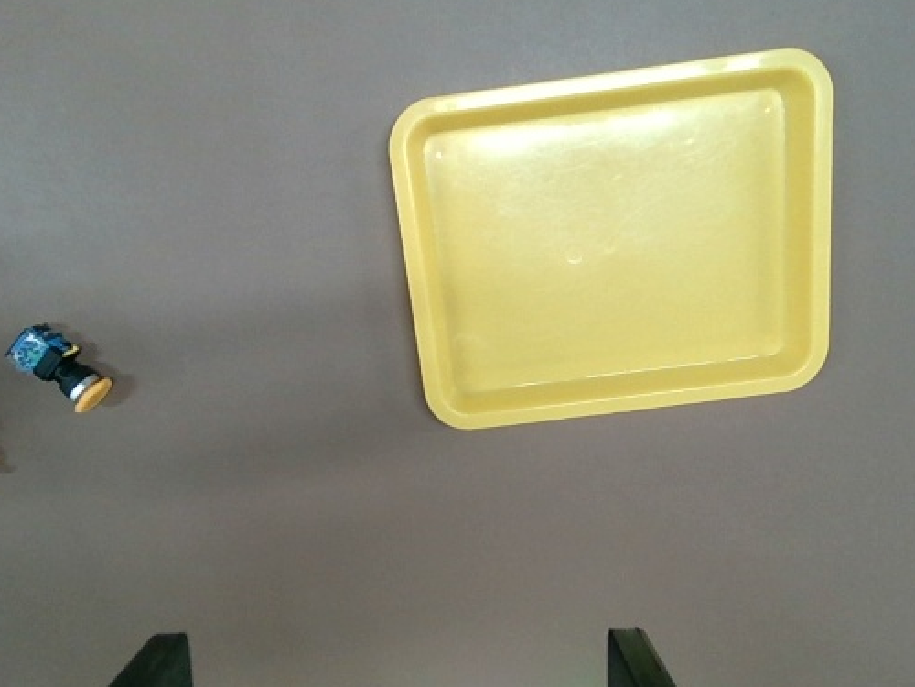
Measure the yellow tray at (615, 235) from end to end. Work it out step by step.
True span ≈ 32.9 cm
Edge pixels: (408, 272), (829, 213)
Apparent span = √((829 - 408)² + (272 - 213)²) = 425 px
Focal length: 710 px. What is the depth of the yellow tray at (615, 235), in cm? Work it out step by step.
Depth = focal length × true span / apparent span = 710 × 32.9 / 425 = 55.0 cm
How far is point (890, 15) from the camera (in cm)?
52.6
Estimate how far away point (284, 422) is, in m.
0.627
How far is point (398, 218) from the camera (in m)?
0.576
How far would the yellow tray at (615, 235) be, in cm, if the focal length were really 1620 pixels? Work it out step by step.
Depth = focal length × true span / apparent span = 1620 × 32.9 / 425 = 125.4 cm
